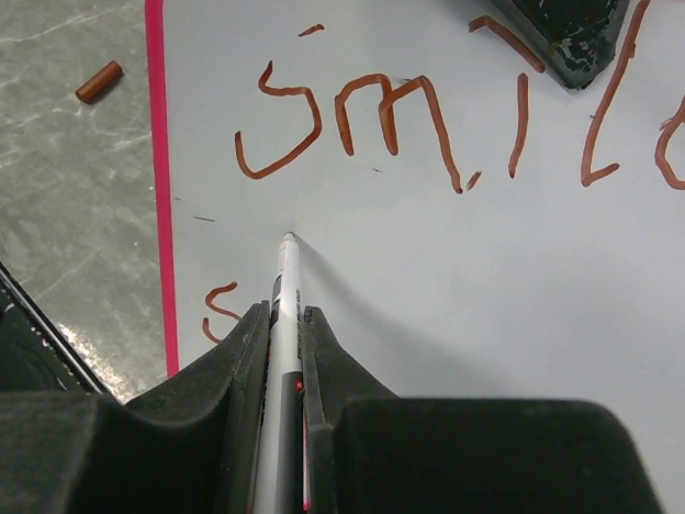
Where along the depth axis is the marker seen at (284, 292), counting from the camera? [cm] 14.7
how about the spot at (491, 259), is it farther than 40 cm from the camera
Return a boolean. False
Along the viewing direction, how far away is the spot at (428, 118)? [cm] 17.2
